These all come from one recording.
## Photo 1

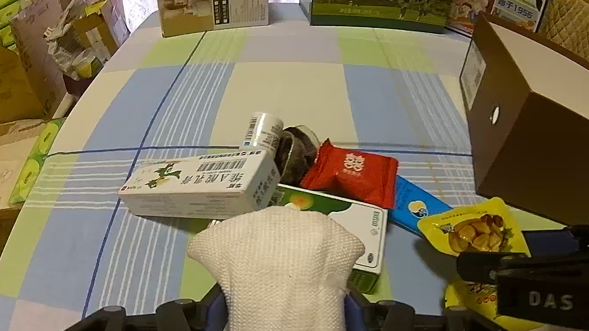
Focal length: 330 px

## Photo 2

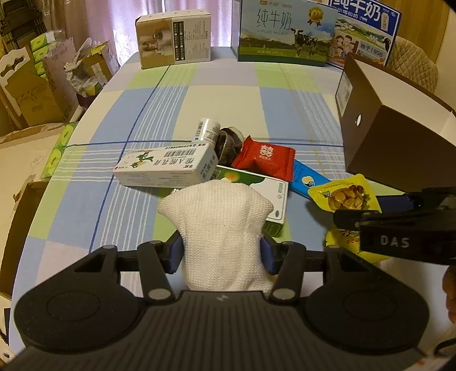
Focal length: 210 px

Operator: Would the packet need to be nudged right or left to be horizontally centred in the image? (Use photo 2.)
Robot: Left
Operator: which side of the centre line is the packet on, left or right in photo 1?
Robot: Right
